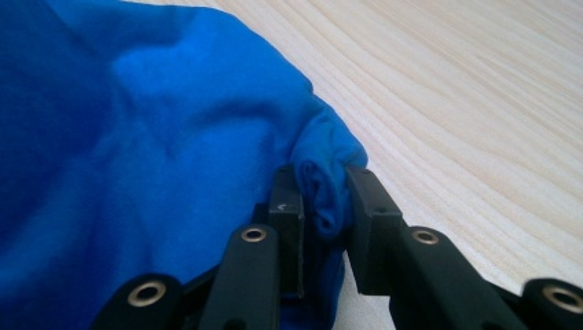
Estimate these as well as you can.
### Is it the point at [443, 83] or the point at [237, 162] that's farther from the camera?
point at [443, 83]

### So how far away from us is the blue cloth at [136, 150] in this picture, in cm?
10.6

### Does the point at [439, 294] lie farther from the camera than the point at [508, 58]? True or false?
false

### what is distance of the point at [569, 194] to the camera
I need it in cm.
13.2

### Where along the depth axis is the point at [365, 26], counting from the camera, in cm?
18.9

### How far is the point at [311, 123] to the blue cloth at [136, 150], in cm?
6.3

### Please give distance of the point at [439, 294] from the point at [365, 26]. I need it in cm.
17.9

